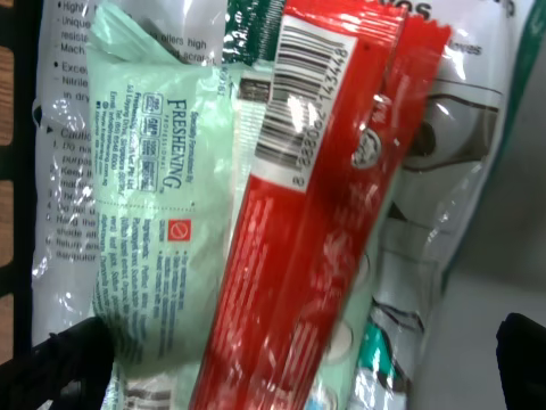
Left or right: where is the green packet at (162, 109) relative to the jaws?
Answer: Hmm, left.
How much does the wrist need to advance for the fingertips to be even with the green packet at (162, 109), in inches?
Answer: The green packet at (162, 109): 0.5 inches.
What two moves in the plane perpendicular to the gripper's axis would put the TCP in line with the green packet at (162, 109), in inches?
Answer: Go 1.2 inches left and 2.2 inches up.
